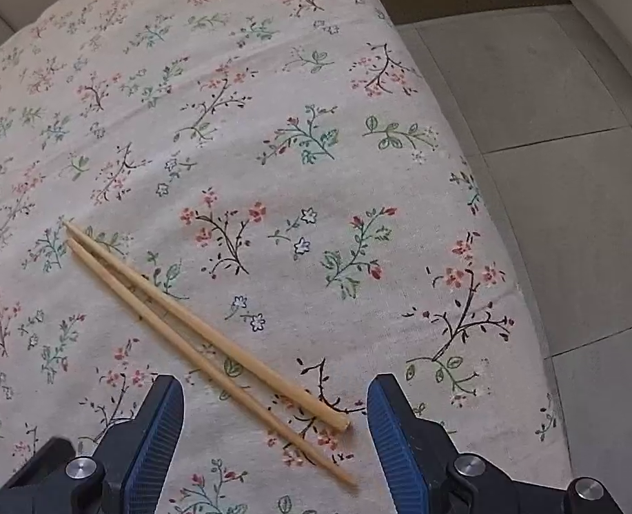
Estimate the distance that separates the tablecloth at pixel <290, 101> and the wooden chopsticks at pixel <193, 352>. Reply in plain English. About 16.8 cm apart.
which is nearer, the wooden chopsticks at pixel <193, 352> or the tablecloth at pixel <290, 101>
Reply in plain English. The wooden chopsticks, I think.
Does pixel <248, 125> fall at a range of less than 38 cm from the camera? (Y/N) Y.
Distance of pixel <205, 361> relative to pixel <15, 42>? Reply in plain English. Estimated: 52.6 cm.
